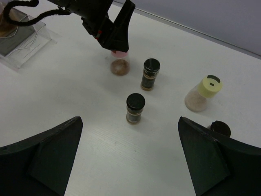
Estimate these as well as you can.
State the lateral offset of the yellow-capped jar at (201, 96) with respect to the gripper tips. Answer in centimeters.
17.6 cm right
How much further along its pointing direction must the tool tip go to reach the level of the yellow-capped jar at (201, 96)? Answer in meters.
approximately 0.177 m
